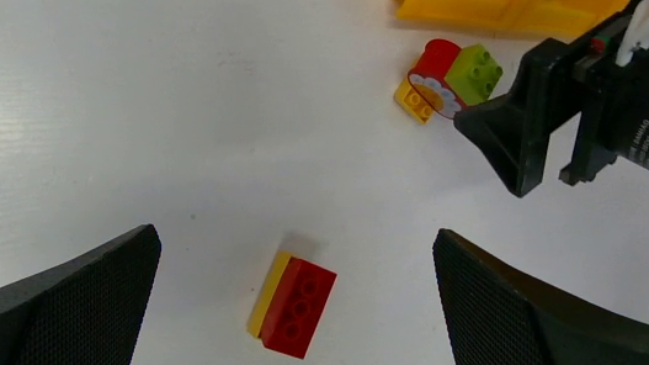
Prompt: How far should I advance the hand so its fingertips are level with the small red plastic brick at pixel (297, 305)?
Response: 6.3 cm

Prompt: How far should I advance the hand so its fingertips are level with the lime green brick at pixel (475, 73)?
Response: 20.7 cm

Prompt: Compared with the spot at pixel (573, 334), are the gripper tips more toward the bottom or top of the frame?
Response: top

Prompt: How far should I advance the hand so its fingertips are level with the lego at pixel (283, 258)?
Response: 10.0 cm

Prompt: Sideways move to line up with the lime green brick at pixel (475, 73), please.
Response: right: 12.3 cm

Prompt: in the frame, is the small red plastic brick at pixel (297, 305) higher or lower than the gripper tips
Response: lower

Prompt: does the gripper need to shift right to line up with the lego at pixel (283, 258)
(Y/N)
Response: N

